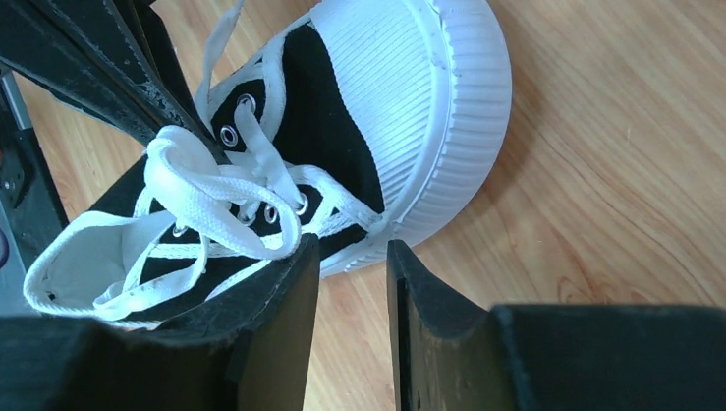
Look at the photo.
The surface at <14, 143> or the surface at <438, 122>, farther from camera? Answer: the surface at <14, 143>
Give me the direct distance from the surface at <544, 20> to the surface at <280, 119>. Answer: 9.8 cm
From this vantage point, how far off is the surface at <334, 157>? Answer: 15.0 cm
Along the viewing direction, how far away is the surface at <544, 20>? Answer: 13.9 cm
